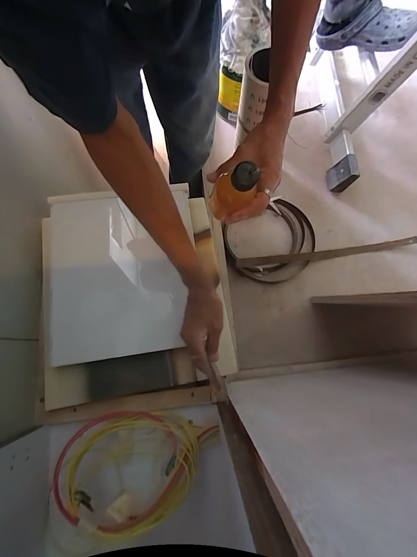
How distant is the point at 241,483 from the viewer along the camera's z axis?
0.650 feet

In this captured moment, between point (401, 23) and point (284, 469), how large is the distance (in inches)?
37.65

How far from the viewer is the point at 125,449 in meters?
0.463

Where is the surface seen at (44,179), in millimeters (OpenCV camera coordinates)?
(-356, -215, 564)

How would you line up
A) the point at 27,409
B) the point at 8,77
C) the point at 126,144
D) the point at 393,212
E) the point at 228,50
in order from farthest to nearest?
1. the point at 393,212
2. the point at 228,50
3. the point at 8,77
4. the point at 27,409
5. the point at 126,144

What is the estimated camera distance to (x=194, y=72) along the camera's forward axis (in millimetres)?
497

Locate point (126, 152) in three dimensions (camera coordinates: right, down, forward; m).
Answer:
(-0.107, -0.163, 0.338)

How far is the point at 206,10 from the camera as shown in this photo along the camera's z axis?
437mm

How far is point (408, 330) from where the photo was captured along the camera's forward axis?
2.311 feet

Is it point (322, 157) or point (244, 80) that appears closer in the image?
point (244, 80)

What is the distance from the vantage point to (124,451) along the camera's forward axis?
1.517ft

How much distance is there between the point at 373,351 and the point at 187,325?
22.10 inches

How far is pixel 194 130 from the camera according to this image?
63.0cm

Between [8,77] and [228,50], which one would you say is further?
[228,50]

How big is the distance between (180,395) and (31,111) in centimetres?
65.4

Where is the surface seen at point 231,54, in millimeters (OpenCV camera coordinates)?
(59, -564, 654)

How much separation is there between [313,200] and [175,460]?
77.6 centimetres

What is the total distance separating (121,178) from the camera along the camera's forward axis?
0.334 meters

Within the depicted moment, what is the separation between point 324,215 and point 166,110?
1.731 feet

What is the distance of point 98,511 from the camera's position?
36.0 cm

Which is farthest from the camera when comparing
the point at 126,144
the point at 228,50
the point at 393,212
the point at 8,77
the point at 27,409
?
the point at 393,212

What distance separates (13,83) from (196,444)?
2.459 ft

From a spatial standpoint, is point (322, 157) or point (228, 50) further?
point (322, 157)
